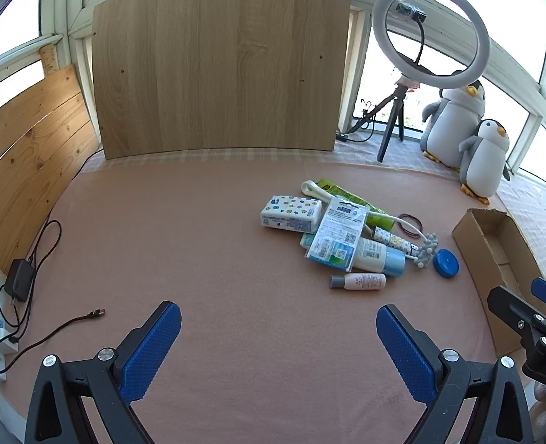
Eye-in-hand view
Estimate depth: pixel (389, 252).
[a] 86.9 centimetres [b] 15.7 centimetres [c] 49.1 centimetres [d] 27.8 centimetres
d
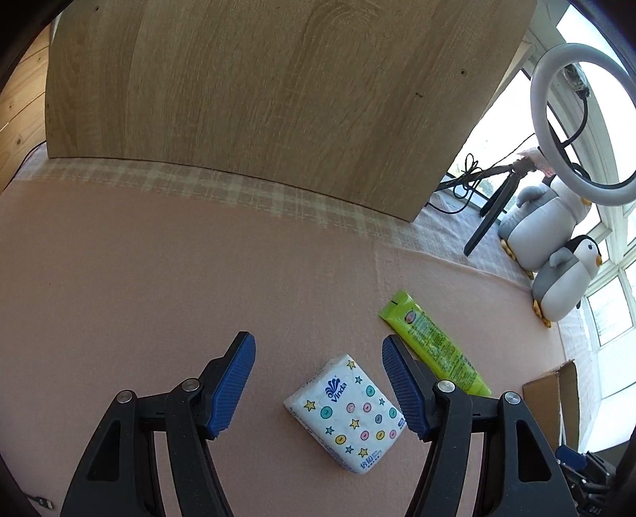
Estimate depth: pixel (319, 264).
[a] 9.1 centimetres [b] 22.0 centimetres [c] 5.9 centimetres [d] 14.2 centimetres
b
